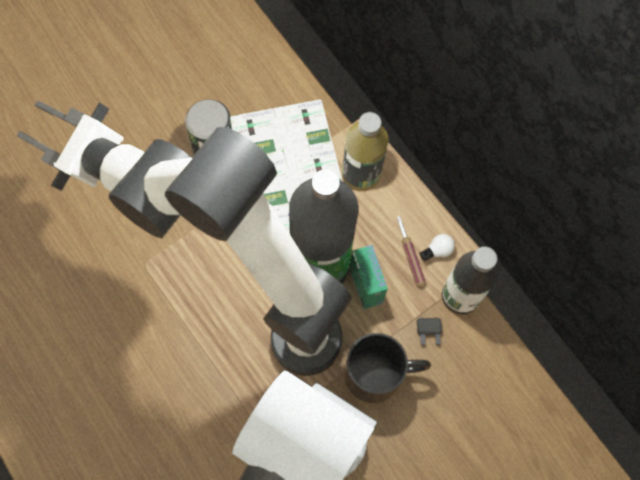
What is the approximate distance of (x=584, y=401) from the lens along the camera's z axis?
6.321 ft

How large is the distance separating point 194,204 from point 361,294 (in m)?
0.471

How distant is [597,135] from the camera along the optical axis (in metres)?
1.393

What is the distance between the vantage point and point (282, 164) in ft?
4.243

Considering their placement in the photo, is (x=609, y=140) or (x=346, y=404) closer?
(x=346, y=404)

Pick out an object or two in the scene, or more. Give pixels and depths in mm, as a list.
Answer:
- bottle [470, 281]: 1108 mm
- mug [378, 367]: 1196 mm

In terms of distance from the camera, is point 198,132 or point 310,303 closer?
point 310,303

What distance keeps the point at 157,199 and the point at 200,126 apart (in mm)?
318

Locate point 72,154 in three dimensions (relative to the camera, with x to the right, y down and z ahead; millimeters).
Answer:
(-300, -104, 1007)

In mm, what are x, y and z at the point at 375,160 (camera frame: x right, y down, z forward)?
(80, -115, 1197)

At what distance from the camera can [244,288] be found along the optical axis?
123.6 cm

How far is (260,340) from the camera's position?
3.968ft

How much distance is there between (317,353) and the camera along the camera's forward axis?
1167 millimetres

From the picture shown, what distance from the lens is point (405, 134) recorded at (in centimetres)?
210.8

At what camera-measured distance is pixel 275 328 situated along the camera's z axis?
3.418 ft

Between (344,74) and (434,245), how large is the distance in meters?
1.080

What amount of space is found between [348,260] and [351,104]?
109.8 centimetres
